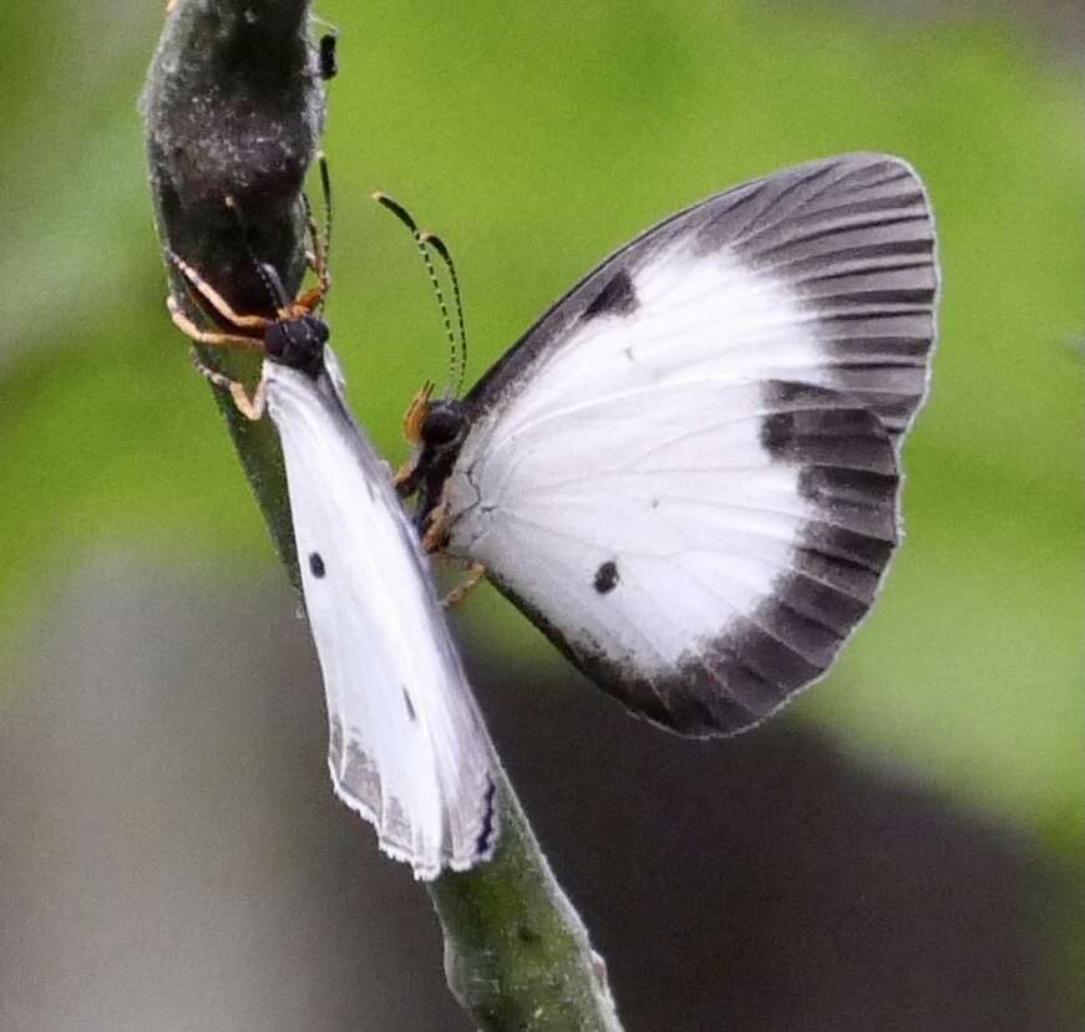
length the butterfly located at (361, 595) please
Answer in mm. Number only.
Answer: 24
